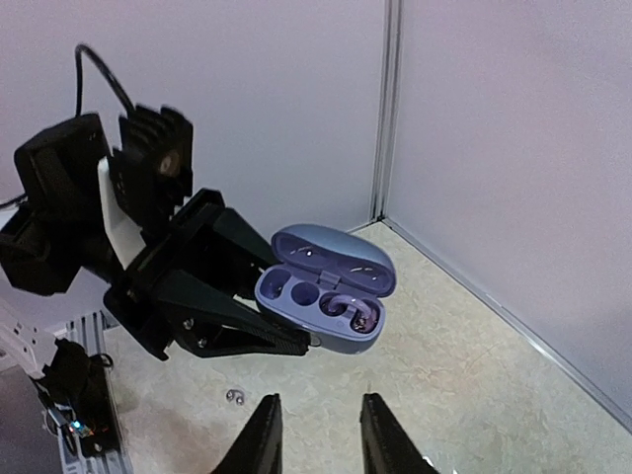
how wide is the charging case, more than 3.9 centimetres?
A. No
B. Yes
B

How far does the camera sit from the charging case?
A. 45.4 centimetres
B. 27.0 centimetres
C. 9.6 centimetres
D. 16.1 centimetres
D

